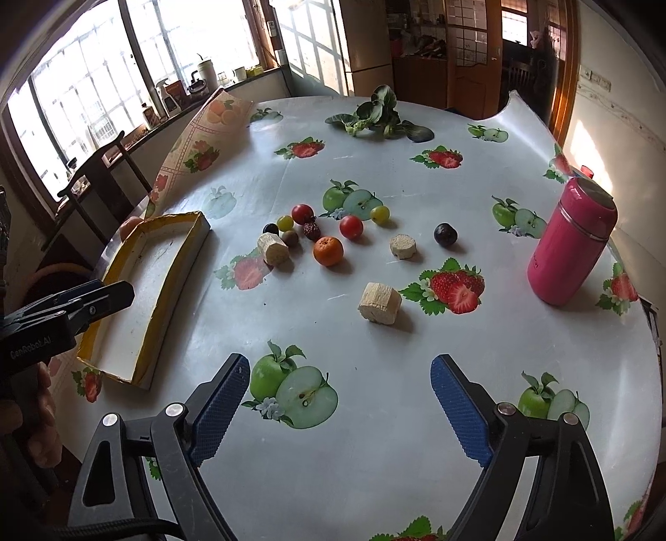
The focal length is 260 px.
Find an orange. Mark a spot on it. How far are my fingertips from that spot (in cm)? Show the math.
Where the fingertips would meet: pixel (342, 356), depth: about 12.9 cm
Orange: pixel (327, 250), depth: about 28.8 cm
Ahead = object depth - fingertip depth = 28.8 - 12.9 = 15.9 cm
Right of the fingertips: about -1.5 cm
Down from the fingertips: about -7.7 cm
Distance = sqrt(ahead^2 + right^2 + down^2) = sqrt(15.9^2 + (-1.5)^2 + (-7.7)^2) = 17.7 cm
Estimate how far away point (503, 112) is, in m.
0.378
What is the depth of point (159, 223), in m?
0.390
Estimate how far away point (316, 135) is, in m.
0.447
